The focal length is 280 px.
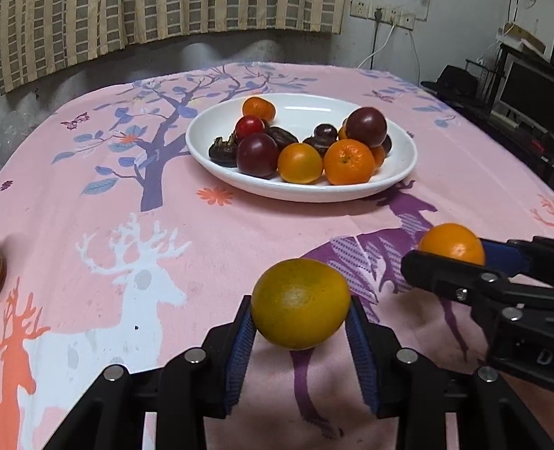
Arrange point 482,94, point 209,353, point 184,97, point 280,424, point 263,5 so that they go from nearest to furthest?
point 209,353, point 280,424, point 184,97, point 263,5, point 482,94

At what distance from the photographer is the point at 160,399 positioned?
0.058 metres

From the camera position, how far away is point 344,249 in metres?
0.203

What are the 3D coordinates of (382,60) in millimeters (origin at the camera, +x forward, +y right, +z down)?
(1050, 465, -767)

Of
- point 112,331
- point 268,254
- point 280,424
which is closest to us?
point 280,424

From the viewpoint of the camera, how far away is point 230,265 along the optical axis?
7.51 inches

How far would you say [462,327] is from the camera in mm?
154

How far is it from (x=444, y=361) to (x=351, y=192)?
141 millimetres

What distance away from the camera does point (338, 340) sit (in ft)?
0.504

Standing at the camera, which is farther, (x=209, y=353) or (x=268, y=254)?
(x=268, y=254)

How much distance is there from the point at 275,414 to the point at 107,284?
0.476 ft

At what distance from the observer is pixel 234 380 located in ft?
0.252

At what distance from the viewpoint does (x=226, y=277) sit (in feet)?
0.606

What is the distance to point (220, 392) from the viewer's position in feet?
0.216

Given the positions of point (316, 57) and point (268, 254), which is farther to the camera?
point (316, 57)

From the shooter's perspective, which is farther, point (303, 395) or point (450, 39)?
point (450, 39)

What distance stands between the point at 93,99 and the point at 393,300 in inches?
26.25

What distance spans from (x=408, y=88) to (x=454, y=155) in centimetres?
34.5

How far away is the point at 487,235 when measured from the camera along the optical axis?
0.218 m

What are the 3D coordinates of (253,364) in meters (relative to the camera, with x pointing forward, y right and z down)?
(0.142, -0.014, 0.078)

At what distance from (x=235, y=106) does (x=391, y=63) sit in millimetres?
1095

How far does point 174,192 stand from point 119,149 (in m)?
0.153

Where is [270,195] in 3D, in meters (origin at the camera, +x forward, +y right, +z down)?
(0.219, -0.005, -0.024)
